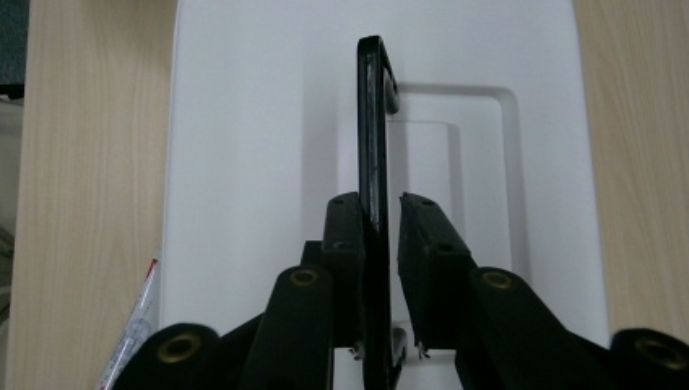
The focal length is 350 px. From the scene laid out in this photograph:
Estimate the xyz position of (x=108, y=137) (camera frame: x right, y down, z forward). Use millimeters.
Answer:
(-183, -45, 272)

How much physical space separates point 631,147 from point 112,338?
1.495 feet

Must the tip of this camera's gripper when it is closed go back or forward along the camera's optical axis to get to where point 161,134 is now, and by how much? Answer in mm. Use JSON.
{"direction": "forward", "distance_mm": 165}

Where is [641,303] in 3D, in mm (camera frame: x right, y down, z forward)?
(254, 93, 300)

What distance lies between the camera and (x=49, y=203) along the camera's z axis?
261mm

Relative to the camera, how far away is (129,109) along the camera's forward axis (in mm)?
277

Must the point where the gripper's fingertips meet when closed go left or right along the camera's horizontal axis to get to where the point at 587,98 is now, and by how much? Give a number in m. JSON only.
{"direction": "right", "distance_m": 0.212}

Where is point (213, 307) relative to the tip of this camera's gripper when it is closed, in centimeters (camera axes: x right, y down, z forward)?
(-5.7, 3.6, 1.9)

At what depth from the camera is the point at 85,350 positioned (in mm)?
252

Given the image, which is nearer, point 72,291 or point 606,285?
point 72,291

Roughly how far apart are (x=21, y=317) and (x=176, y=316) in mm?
211

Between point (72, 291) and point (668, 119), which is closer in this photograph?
point (72, 291)

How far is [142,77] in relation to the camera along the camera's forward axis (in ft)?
0.924

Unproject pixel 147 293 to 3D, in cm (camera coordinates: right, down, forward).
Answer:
(-13.8, 6.9, 24.7)

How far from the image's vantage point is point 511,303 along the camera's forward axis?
6.2cm

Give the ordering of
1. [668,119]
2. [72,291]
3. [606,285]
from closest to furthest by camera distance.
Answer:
[72,291], [606,285], [668,119]

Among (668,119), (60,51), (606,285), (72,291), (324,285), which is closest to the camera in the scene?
(324,285)

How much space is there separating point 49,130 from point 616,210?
46.9 cm

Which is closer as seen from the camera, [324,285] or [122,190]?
[324,285]

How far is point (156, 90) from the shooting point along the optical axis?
0.282 meters

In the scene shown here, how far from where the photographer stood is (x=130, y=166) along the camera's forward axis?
0.271 metres

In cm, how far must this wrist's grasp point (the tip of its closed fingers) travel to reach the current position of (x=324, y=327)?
5.8

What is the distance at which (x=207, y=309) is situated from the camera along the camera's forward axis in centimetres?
13.1

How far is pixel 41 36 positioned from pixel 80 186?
12.4 cm

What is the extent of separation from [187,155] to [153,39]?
206 mm

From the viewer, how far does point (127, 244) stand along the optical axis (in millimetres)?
264

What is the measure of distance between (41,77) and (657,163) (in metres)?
0.523
